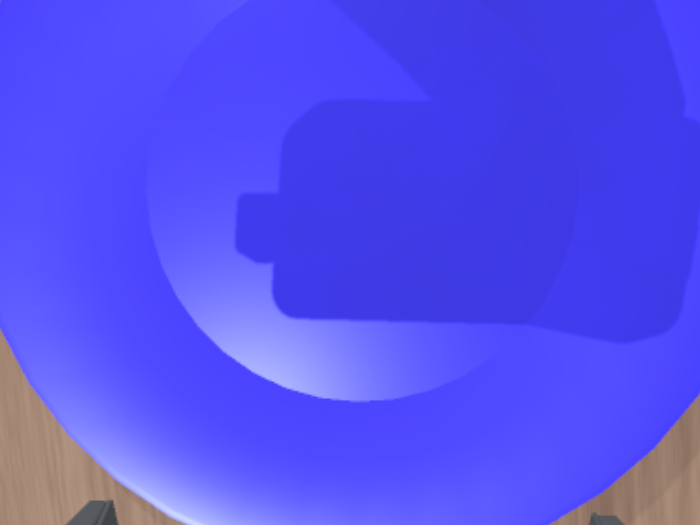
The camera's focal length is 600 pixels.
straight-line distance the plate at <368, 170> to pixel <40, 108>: 11.1 cm
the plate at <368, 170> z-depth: 20.6 cm
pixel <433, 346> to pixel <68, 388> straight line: 12.8 cm
